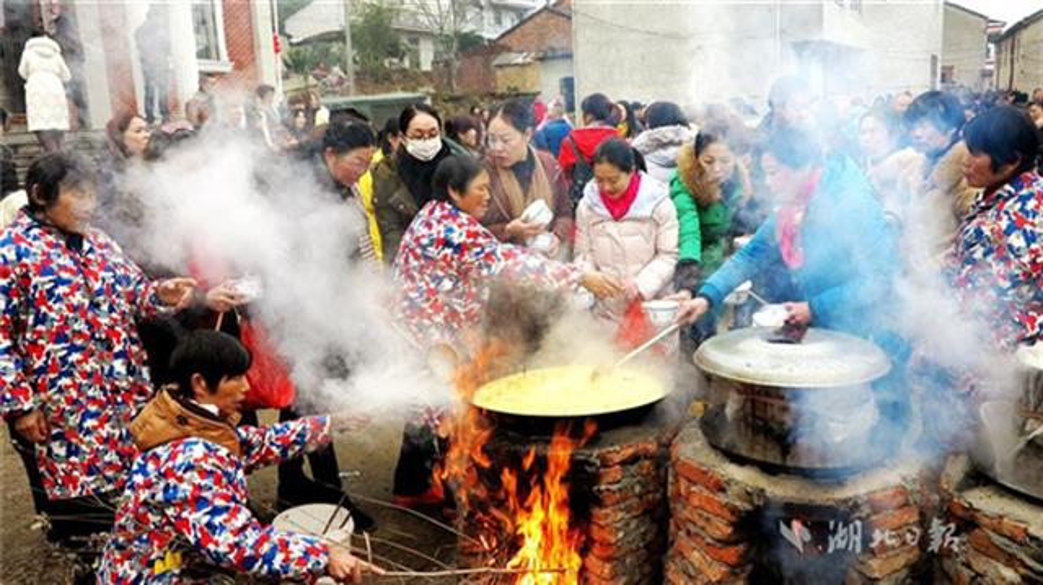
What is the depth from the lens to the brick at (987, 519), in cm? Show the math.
Opposite edges: (948, 504), (1027, 537)
True size parallel to the image plane ≈ 30.5 cm
Size in the image = sqrt((1027 - 948)^2 + (537 - 504)^2) = 86 px
Focal length ≈ 780 px
Distance = focal length * true size / size in the image = 780 * 30.5 / 86 = 276.6 cm
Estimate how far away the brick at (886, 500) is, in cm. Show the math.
Opposite edges: (867, 504), (910, 493)
True size parallel to the image plane ≈ 17.2 cm
Size in the image = sqrt((910 - 867)^2 + (504 - 493)^2) = 44 px
Distance = focal length * true size / size in the image = 780 * 17.2 / 44 = 304.9 cm
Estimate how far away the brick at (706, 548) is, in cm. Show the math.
Opposite edges: (673, 541), (746, 557)
True size parallel to the image plane ≈ 31.3 cm
Size in the image = sqrt((746 - 673)^2 + (557 - 541)^2) = 75 px
Distance = focal length * true size / size in the image = 780 * 31.3 / 75 = 325.5 cm
